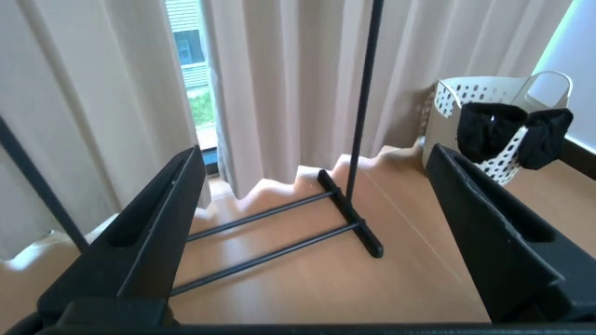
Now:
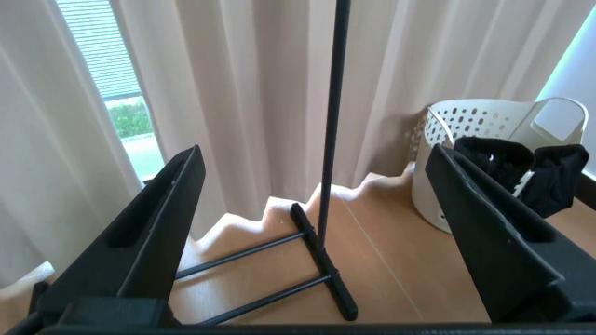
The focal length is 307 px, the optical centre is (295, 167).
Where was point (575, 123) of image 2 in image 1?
[562, 91]
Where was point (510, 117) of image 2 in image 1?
[507, 91]
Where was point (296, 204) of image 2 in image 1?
[323, 170]
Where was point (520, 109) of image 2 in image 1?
[515, 84]
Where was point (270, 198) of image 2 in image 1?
[300, 167]
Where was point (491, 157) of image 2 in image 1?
[492, 117]
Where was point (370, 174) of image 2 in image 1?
[385, 147]
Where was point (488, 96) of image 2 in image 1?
[487, 74]
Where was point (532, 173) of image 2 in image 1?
[526, 130]
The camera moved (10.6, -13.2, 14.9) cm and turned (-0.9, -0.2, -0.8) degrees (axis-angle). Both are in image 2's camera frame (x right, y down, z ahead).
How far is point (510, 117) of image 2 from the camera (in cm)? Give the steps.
Match in image 1: (507, 91)
Lens distortion: small
Without the rotation = (507, 91) rotated by (0.9, 0.2, 0.8) degrees = (511, 89)
Shift in y = 89 - 117 = -28 px
Pixels from centre = 89 - 167 = -78 px
Depth = (focal length * move down - pixels from centre * move ahead) / shift = (307 * (-13.2) - (-78) * 14.9) / (-28) = (-4052.4 - (-1162.2)) / (-28) = -2890.2 / (-28) = 103.2 cm
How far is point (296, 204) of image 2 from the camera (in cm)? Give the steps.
Match in image 1: (323, 170)
Lens distortion: small
Without the rotation = (323, 170) rotated by (0.9, 0.2, 0.8) degrees = (324, 166)
Shift in y = 166 - 204 = -38 px
Pixels from centre = 166 - 167 = -1 px
Depth = (focal length * move down - pixels from centre * move ahead) / shift = (307 * (-13.2) - (-1) * 14.9) / (-38) = (-4052.4 - (-14.9)) / (-38) = -4037.5 / (-38) = 106.2 cm
